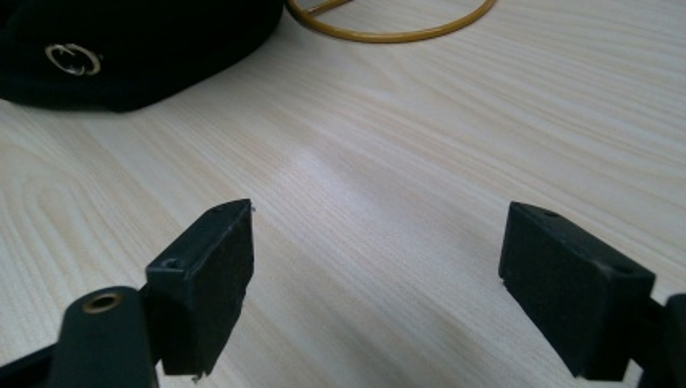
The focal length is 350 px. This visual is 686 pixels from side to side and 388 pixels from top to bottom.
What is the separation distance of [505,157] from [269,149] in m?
0.115

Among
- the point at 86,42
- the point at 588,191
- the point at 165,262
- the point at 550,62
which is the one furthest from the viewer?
the point at 550,62

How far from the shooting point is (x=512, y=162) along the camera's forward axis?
0.535ft

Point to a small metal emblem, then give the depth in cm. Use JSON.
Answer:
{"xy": [73, 57], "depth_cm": 18.7}

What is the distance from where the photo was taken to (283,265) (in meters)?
0.143

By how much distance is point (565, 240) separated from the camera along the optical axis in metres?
0.074

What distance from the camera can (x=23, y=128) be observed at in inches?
8.03

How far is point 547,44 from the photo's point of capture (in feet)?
0.700

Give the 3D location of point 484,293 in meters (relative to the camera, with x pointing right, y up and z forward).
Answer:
(0.053, -0.037, 0.130)

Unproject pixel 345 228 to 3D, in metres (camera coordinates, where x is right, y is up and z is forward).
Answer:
(0.001, -0.015, 0.150)

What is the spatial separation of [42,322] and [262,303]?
87 mm

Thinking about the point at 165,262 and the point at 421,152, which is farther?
the point at 421,152

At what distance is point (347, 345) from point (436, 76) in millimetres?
154

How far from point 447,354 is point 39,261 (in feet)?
0.567

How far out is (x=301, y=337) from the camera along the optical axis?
12.6cm

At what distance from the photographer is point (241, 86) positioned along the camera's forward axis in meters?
0.212

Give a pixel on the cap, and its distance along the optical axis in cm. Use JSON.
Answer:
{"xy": [122, 49], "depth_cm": 19.0}

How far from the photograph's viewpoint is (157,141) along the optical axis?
0.623 feet

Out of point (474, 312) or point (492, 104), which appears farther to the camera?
point (492, 104)
